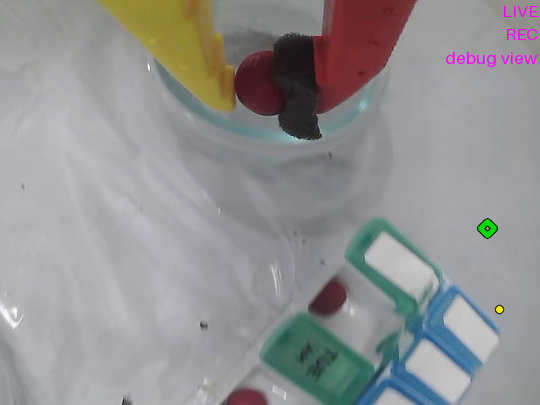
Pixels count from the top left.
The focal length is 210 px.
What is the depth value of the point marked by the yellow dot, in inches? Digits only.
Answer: 6.0
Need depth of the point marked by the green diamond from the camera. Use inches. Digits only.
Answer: 6.1
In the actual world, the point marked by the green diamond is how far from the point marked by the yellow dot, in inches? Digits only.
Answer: 2.4
